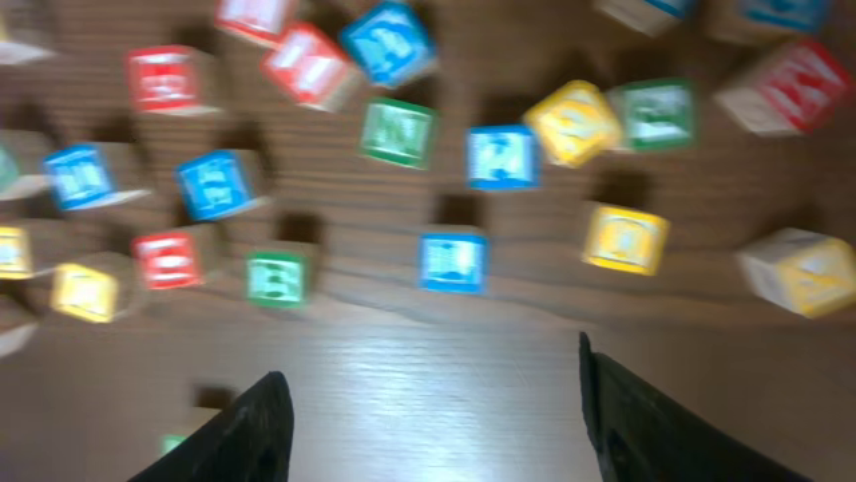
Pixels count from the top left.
(1) To centre the yellow block at [629, 232] in a zoomed-in view, which direction should the view window pan, left or right?
Solution: Right.
(2) Suppose the gripper picks items starting from the bottom of the frame and working up. Which of the yellow block at [629, 232] or the blue block at [503, 155] does it pick first?
Solution: The yellow block.
